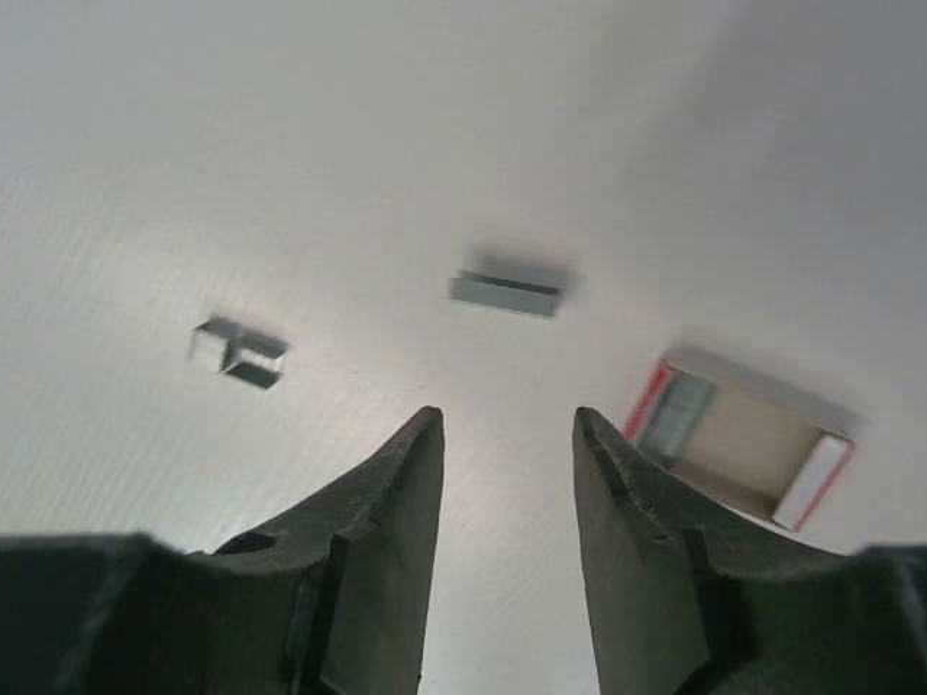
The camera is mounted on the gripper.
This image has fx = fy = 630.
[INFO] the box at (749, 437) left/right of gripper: Right.
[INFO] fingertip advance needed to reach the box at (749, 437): 2.8 centimetres.
